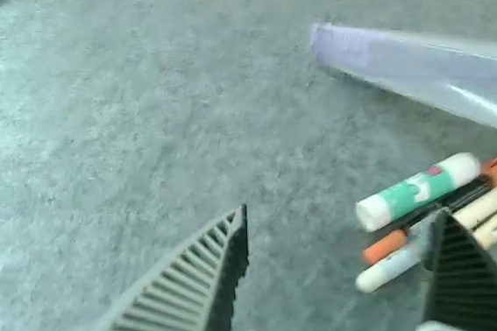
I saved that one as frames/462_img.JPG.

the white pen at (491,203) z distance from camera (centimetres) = 24.3
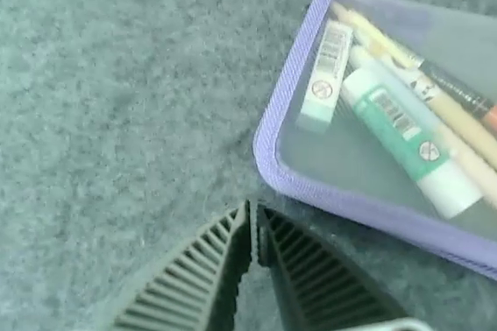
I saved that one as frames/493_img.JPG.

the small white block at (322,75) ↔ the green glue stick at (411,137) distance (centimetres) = 5.6
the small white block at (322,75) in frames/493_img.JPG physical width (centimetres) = 1.7
